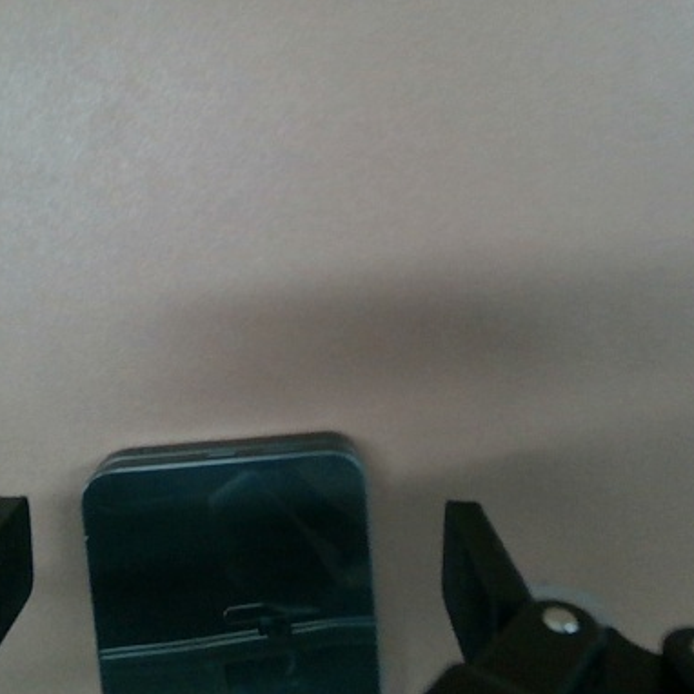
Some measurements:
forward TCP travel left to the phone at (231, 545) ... 1.0 centimetres
